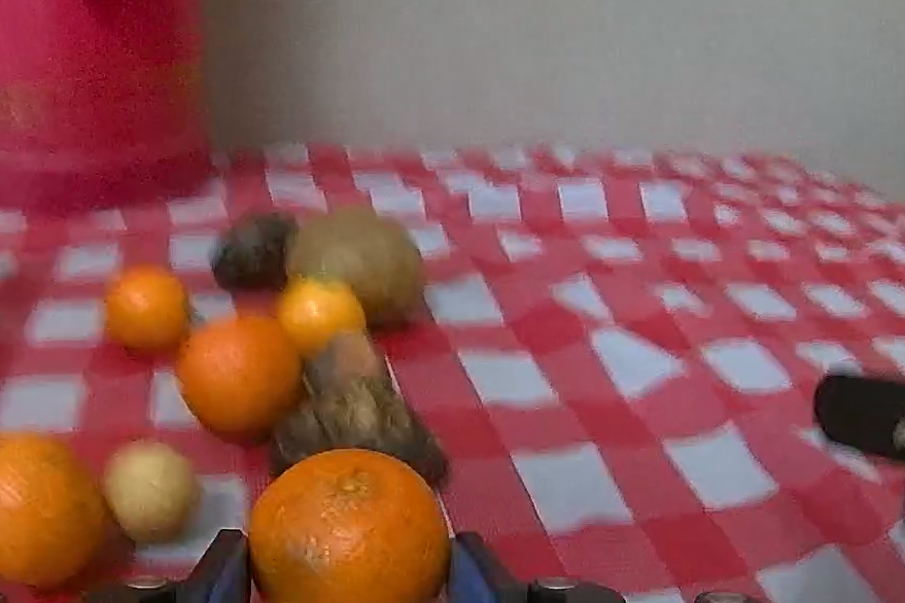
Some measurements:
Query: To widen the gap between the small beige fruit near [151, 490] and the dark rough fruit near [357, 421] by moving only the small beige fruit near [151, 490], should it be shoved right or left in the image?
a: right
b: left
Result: b
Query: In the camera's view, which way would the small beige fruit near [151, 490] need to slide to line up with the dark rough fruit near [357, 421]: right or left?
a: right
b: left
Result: a
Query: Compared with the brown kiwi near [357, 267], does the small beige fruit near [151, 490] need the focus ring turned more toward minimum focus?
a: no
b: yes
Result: b
